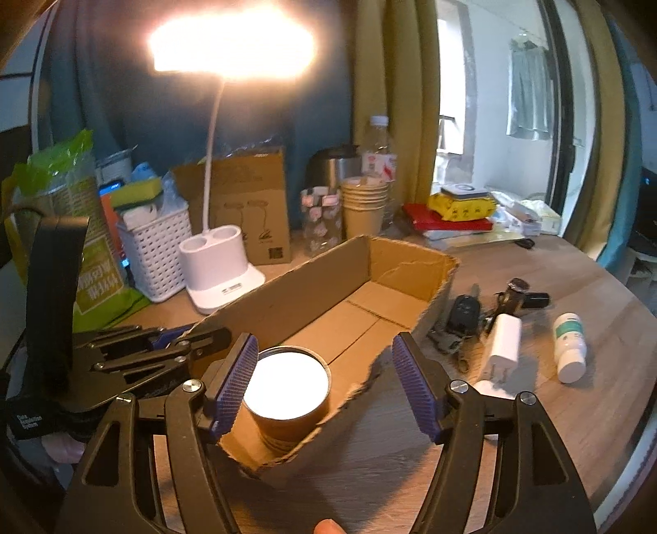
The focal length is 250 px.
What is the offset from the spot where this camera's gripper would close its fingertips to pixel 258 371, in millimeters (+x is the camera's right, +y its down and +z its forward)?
(-42, 27, 15)

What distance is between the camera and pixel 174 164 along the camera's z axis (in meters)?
0.387

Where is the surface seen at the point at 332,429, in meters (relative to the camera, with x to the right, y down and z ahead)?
(0.004, 0.090, 0.122)

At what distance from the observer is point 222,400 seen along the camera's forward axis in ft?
0.233

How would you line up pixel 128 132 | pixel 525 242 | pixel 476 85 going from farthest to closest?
pixel 476 85, pixel 525 242, pixel 128 132

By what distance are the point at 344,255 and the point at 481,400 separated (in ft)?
0.764

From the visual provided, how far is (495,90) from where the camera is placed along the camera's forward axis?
1483 mm

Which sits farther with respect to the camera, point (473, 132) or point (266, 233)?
point (473, 132)

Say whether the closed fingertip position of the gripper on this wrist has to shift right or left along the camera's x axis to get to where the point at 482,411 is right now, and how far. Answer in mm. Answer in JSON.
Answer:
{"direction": "right", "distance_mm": 47}

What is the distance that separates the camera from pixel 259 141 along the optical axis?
0.384 m

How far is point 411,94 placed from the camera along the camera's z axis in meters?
0.379

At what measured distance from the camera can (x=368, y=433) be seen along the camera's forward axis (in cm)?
16.4

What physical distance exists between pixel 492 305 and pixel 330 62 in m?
0.462

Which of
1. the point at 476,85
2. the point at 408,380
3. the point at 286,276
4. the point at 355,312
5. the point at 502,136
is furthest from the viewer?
the point at 502,136

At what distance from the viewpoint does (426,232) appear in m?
0.441

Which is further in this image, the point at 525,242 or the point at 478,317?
the point at 525,242

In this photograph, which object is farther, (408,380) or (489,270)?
(489,270)

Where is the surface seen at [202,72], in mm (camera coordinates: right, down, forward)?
(-220, -352, 314)

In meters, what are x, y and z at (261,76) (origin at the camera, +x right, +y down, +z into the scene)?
(-0.106, -0.322, 0.327)

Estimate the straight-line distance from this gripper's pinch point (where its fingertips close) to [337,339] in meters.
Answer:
0.125

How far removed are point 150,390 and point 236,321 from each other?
0.113 m

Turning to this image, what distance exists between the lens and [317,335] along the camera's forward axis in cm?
25.4

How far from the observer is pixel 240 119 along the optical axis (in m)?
0.358

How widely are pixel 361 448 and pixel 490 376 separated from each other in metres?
0.123

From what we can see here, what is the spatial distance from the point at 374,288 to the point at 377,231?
4.63 inches

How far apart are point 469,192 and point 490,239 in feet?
0.335

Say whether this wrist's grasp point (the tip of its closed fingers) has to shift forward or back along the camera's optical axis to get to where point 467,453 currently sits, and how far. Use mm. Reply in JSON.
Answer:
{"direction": "back", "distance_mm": 85}
